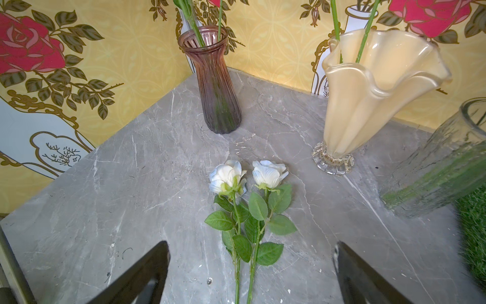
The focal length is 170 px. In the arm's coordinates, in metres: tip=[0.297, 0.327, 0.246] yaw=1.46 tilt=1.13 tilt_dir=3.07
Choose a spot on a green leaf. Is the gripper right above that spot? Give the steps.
Green leaf: pixel (270, 250)
Spot straight below the gripper: (261, 281)
Gap right in the picture ≈ 0.019 m
Gap up in the picture ≈ 0.042 m
Picture right, in the arm's axes = (cos(yaw), sin(yaw)) = (cos(1.46), sin(1.46)) = (0.111, 0.994)
Picture up, in the arm's axes = (-sin(yaw), cos(yaw)) = (-0.994, 0.111)
Move = gap right × picture right + gap up × picture up = 0.019 × (0.111, 0.994) + 0.042 × (-0.994, 0.111) = (-0.040, 0.024) m
Target = tip + move = (0.297, 0.327) + (-0.040, 0.024) = (0.257, 0.351) m
Length of the move = √((-0.040)² + 0.024²) = 0.047 m
Lined up (within 0.02 m)? 0.047 ≥ 0.02, so no
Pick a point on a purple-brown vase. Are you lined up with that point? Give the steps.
Purple-brown vase: pixel (221, 111)
Spot straight below the gripper: (261, 281)
Gap right in the picture ≈ -0.081 m
Gap up in the picture ≈ 0.313 m
Picture right, in the arm's axes = (cos(yaw), sin(yaw)) = (cos(1.46), sin(1.46)) = (0.111, 0.994)
Picture up, in the arm's axes = (-sin(yaw), cos(yaw)) = (-0.994, 0.111)
Move = gap right × picture right + gap up × picture up = -0.081 × (0.111, 0.994) + 0.313 × (-0.994, 0.111) = (-0.320, -0.046) m
Target = tip + move = (0.297, 0.327) + (-0.320, -0.046) = (-0.023, 0.281) m
Length of the move = √((-0.320)² + (-0.046)²) = 0.323 m
Lined up (within 0.02 m)? 0.323 ≥ 0.02, so no
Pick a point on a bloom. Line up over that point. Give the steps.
Bloom: pixel (269, 174)
Spot straight below the gripper: (261, 281)
Gap right in the picture ≈ 0.023 m
Gap up in the picture ≈ 0.153 m
Picture right, in the arm's axes = (cos(yaw), sin(yaw)) = (cos(1.46), sin(1.46)) = (0.111, 0.994)
Picture up, in the arm's axes = (-sin(yaw), cos(yaw)) = (-0.994, 0.111)
Move = gap right × picture right + gap up × picture up = 0.023 × (0.111, 0.994) + 0.153 × (-0.994, 0.111) = (-0.150, 0.040) m
Target = tip + move = (0.297, 0.327) + (-0.150, 0.040) = (0.147, 0.367) m
Length of the move = √((-0.150)² + 0.040²) = 0.155 m
Lined up to begin with (within 0.02 m)? 0.155 ≥ 0.02, so no
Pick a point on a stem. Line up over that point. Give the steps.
Stem: pixel (363, 42)
Spot straight below the gripper: (261, 281)
Gap right in the picture ≈ 0.171 m
Gap up in the picture ≈ 0.264 m
Picture right, in the arm's axes = (cos(yaw), sin(yaw)) = (cos(1.46), sin(1.46)) = (0.111, 0.994)
Picture up, in the arm's axes = (-sin(yaw), cos(yaw)) = (-0.994, 0.111)
Move = gap right × picture right + gap up × picture up = 0.171 × (0.111, 0.994) + 0.264 × (-0.994, 0.111) = (-0.243, 0.199) m
Target = tip + move = (0.297, 0.327) + (-0.243, 0.199) = (0.054, 0.526) m
Length of the move = √((-0.243)² + 0.199²) = 0.314 m
Lined up to begin with (within 0.02 m)? 0.314 ≥ 0.02, so no
